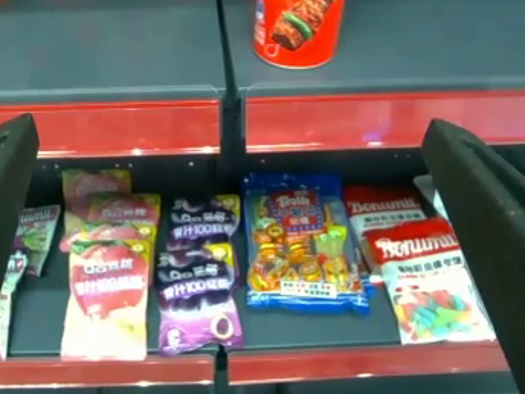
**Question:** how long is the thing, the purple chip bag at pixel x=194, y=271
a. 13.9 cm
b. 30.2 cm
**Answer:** a. 13.9 cm

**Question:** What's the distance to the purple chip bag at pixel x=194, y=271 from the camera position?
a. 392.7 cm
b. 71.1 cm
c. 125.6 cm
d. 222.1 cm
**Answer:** b. 71.1 cm

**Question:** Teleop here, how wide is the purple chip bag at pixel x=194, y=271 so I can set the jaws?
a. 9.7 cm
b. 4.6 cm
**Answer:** a. 9.7 cm

